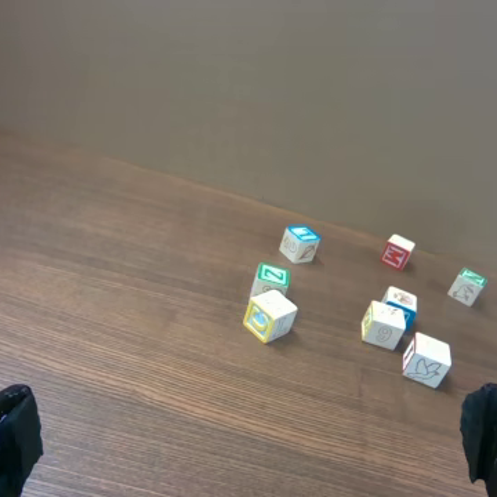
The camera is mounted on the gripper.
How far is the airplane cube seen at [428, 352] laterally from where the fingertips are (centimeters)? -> 14.1 cm to the right.
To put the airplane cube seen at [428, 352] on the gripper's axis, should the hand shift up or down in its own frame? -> Down.
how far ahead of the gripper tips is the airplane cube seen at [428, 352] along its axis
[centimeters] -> 22.8 cm.
